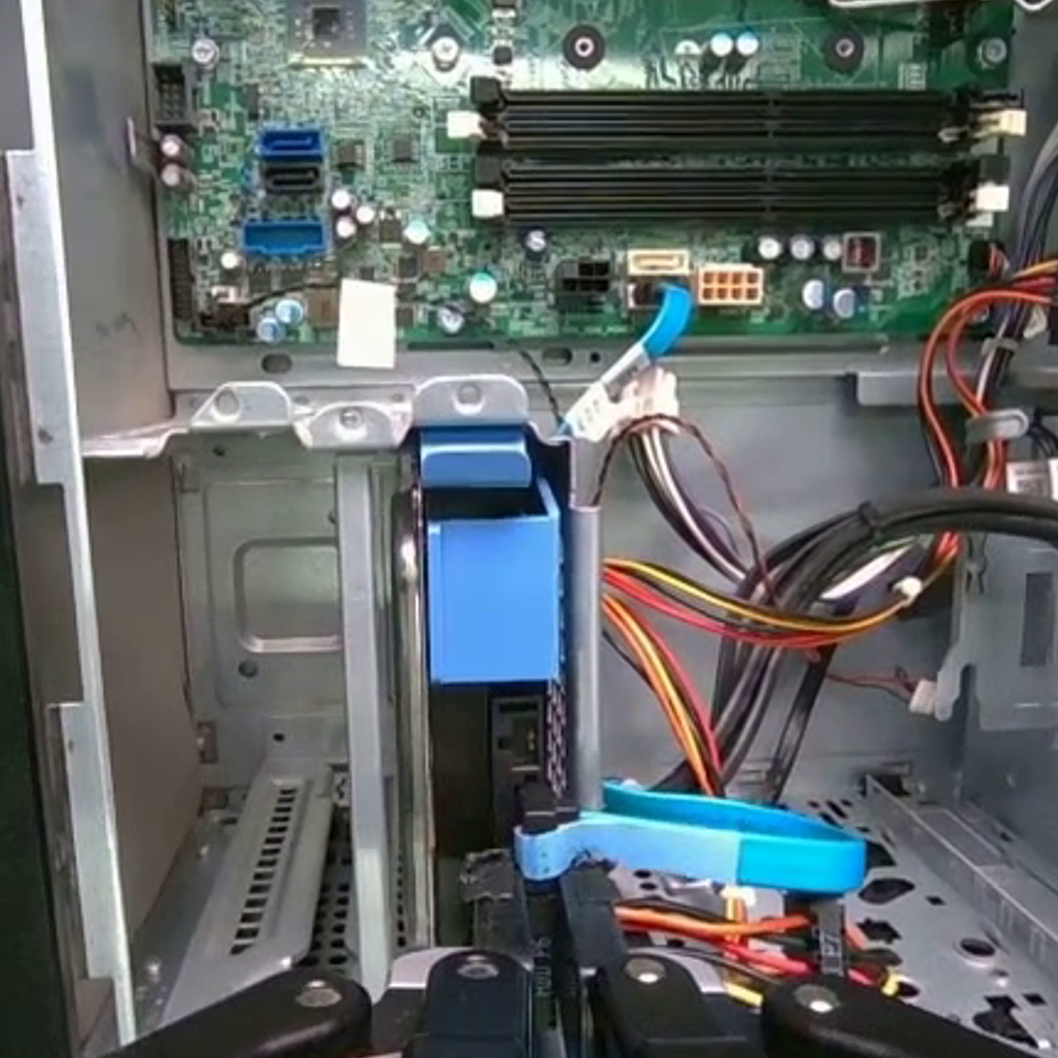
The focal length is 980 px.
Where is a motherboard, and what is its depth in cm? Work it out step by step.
Position in the image: (515, 139)
Endpoints: (156, 145), (997, 145)
Span in pixels = 997 - 156 = 841 px
Actual span ≈ 24.2 cm
Distance from the camera = focal length × actual span / span in pixels = 980 × 24.2 / 841 = 28.2 cm
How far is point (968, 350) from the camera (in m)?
0.294
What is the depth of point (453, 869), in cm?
16.7
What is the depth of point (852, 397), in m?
0.308
